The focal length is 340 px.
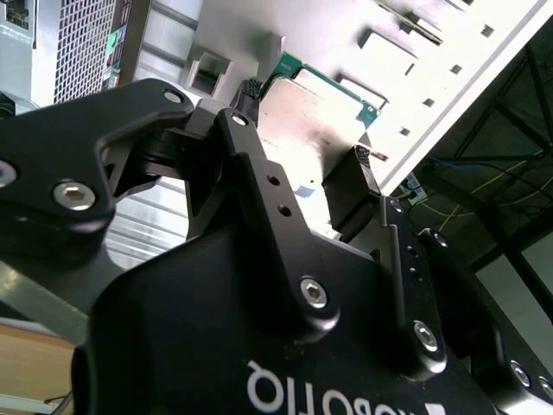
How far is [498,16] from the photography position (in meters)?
0.320

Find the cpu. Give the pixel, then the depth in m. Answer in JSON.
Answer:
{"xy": [321, 117], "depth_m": 0.149}

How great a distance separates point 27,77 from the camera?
0.181m

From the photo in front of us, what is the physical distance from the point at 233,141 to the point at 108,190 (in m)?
0.043

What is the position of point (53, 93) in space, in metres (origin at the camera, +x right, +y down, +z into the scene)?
(-0.140, -0.071, 0.214)

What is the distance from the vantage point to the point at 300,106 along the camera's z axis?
146mm

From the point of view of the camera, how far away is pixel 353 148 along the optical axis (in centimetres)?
15.9

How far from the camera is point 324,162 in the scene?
0.164 meters

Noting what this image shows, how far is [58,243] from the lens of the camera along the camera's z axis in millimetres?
61

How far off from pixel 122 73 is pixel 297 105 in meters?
0.260

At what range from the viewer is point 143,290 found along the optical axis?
61 millimetres

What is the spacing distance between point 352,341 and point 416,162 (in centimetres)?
39.4

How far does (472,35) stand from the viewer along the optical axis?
330 mm

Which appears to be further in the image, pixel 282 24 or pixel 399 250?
pixel 282 24

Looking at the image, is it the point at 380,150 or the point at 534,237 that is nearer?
the point at 380,150

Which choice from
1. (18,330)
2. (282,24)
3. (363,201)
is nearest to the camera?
(363,201)

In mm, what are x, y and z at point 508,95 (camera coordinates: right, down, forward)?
(846, -401, 1225)

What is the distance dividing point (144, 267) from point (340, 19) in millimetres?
322
